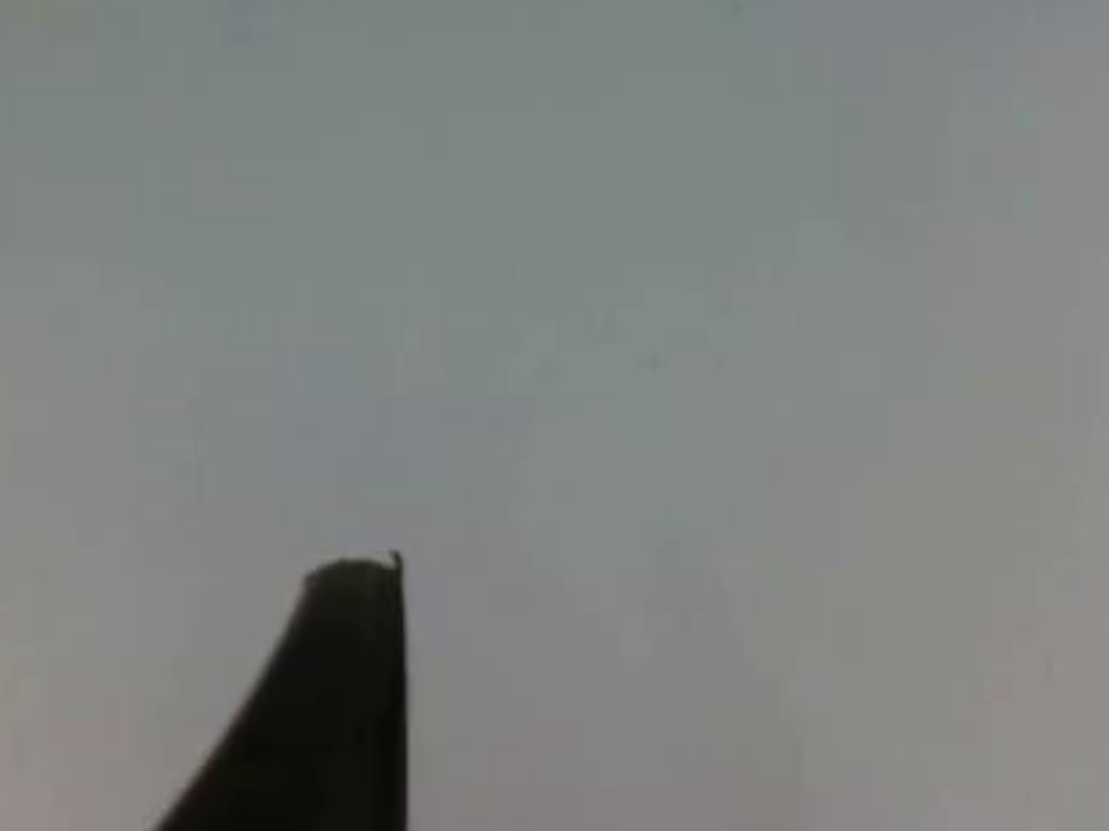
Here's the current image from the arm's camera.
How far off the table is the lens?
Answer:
39 cm.
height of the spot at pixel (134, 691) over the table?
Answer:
0 cm.
